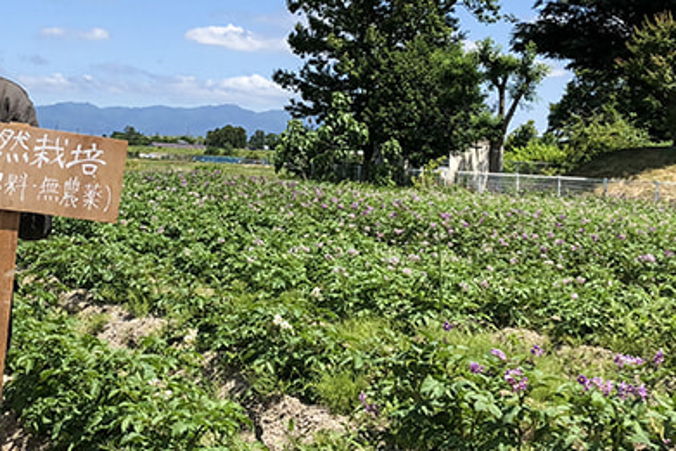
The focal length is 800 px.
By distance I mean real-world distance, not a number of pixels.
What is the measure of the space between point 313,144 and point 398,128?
12.5ft

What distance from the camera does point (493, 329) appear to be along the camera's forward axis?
5.90 meters

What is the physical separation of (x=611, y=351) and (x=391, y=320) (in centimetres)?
150

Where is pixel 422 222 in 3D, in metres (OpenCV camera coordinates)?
(1.13, -0.05, 11.02)

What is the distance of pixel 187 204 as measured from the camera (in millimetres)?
12048

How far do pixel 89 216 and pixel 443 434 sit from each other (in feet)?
5.64

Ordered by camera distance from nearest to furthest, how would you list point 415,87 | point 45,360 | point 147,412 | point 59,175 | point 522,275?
point 59,175 → point 147,412 → point 45,360 → point 522,275 → point 415,87

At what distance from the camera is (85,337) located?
4378 mm

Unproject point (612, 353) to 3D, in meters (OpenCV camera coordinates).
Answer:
(1.85, 0.87, 5.66)

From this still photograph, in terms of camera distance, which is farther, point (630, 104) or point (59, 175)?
point (630, 104)

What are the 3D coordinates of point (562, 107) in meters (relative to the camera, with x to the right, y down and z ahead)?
(10.62, -5.62, 39.44)

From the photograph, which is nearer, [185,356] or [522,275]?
[185,356]

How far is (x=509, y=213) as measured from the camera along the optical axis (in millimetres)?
12578

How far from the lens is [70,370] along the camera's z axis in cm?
395

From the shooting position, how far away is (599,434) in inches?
121

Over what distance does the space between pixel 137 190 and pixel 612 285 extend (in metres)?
9.65

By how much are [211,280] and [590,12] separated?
3251cm

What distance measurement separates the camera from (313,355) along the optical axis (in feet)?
15.0

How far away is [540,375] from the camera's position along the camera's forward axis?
333 cm

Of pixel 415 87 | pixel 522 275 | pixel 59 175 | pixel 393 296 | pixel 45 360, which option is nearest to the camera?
pixel 59 175

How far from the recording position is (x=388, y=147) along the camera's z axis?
99.5ft

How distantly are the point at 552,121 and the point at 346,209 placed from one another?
101 ft

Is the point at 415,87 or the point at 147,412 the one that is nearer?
the point at 147,412
